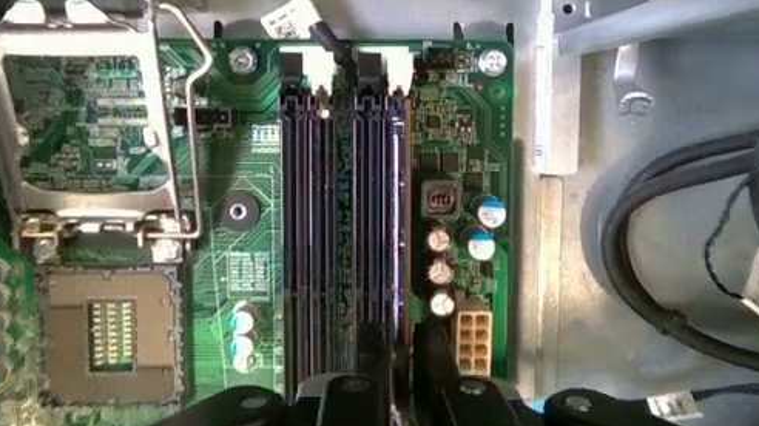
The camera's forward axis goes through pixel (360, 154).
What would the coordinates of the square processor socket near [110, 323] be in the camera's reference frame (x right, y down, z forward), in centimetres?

-7.4, 5.0, 17.9

